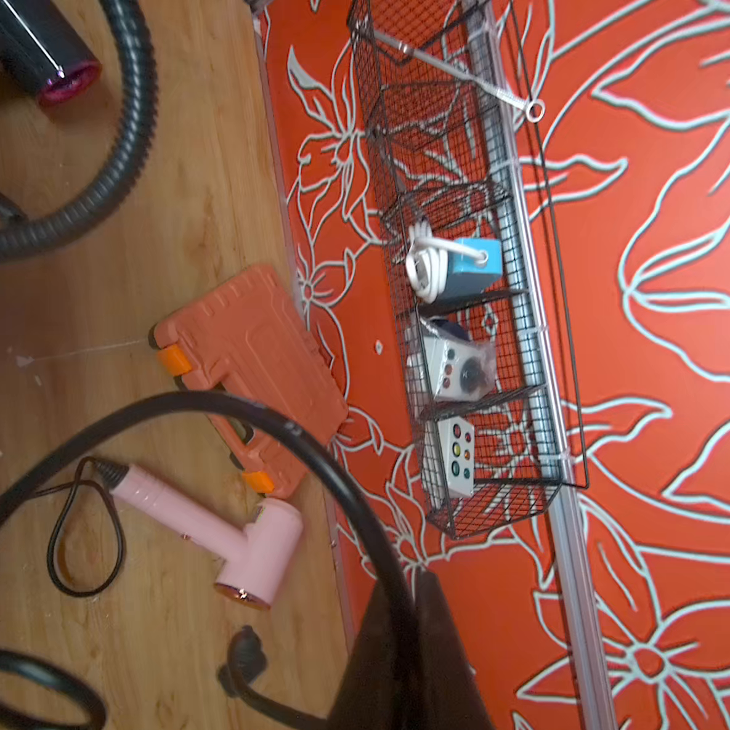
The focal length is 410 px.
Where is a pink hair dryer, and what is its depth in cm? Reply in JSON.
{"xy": [257, 550], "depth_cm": 45.8}
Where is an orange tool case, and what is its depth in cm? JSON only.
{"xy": [236, 342], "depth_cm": 49.0}
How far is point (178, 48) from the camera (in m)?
0.549
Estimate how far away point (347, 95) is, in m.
0.641
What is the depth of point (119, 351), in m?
0.417
